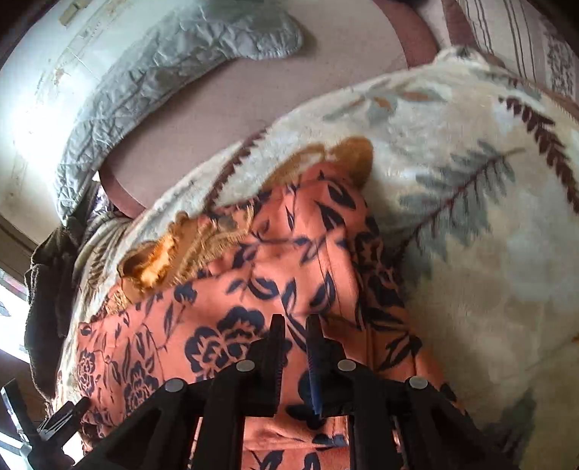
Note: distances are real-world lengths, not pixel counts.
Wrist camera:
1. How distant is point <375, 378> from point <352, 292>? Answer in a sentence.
The actual distance between point <352, 292> and point <375, 378> is close to 56 millimeters.
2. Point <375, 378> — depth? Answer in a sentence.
The depth of point <375, 378> is 65 millimeters.
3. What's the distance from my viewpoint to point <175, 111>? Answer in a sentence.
The distance between the lens and point <175, 111> is 338 millimeters.
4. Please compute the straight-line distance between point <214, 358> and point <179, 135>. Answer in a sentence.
The distance separating point <214, 358> and point <179, 135> is roughly 390 millimeters.
